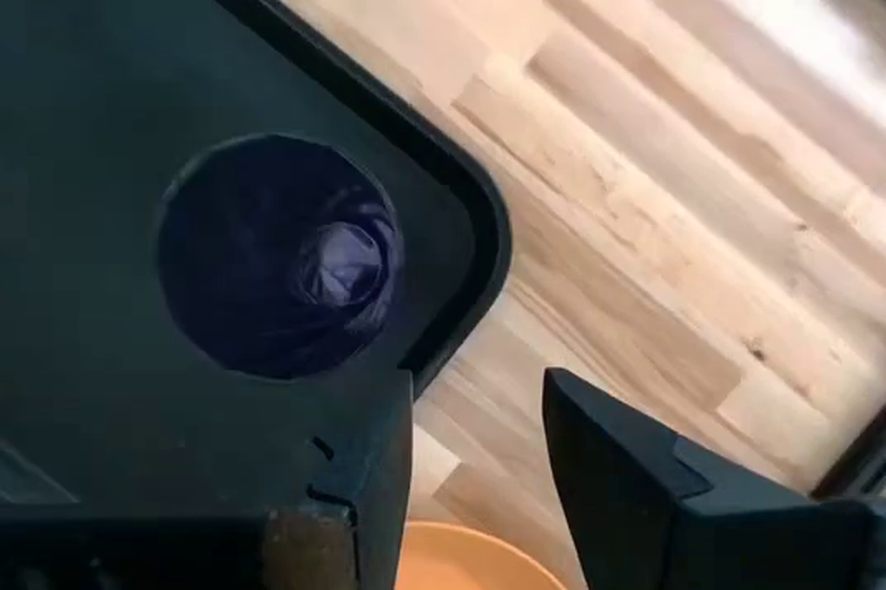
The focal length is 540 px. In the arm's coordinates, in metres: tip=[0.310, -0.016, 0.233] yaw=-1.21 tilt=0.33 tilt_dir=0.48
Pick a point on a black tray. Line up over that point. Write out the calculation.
Black tray: at (65, 98)
Going straight down, the gripper lands at: (465, 315)
Gap right in the picture ≈ -0.258 m
Gap up in the picture ≈ 0.138 m
Picture right, in the arm's axes = (cos(yaw), sin(yaw)) = (cos(-1.21), sin(-1.21)) = (0.353, -0.936)
Picture up, in the arm's axes = (-sin(yaw), cos(yaw)) = (0.936, 0.353)
Move = gap right × picture right + gap up × picture up = -0.258 × (0.353, -0.936) + 0.138 × (0.936, 0.353) = (0.038, 0.290) m
New position = tip + move = (0.310, -0.016) + (0.038, 0.290) = (0.348, 0.274) m
Length of the move = √(0.038² + 0.290²) = 0.292 m
Lined up before moving (within 0.02 m)? 0.292 ≥ 0.02, so no
